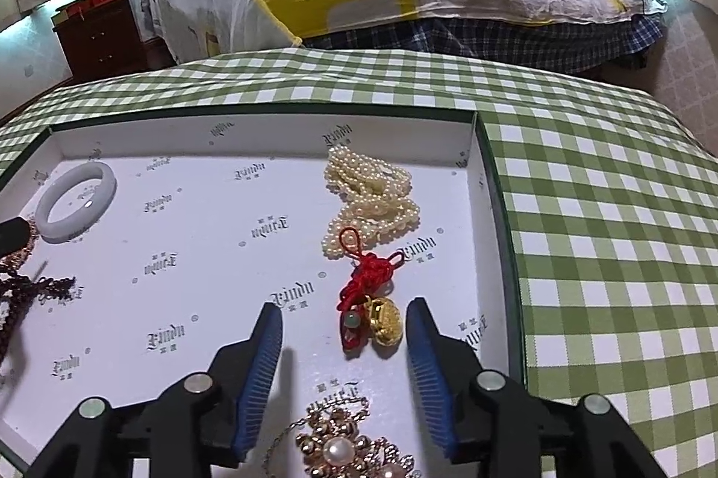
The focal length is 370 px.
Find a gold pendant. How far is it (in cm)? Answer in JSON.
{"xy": [382, 312], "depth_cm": 13.5}
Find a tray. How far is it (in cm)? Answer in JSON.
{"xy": [215, 222], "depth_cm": 18.7}
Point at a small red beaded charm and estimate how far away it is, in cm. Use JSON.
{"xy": [372, 271], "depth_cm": 14.3}
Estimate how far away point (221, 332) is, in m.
0.14
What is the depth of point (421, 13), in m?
0.44
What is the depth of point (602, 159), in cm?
20.3
